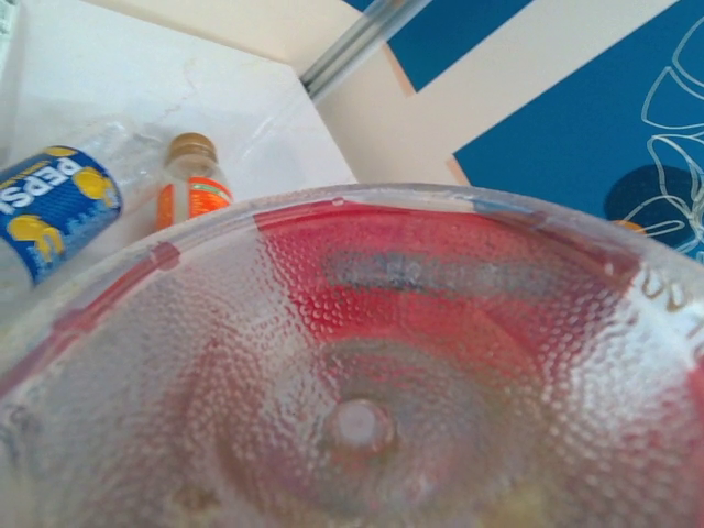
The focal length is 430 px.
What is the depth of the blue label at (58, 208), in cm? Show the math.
True size ≈ 5.3 cm
Edges: (25, 161), (84, 246)
Size in the image = √((84 − 25)² + (246 − 161)²) = 103 px
Distance = focal length × true size / size in the image = 430 × 5.3 / 103 = 22.1 cm
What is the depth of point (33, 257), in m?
0.212
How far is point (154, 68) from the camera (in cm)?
42.8
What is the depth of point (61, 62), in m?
0.347
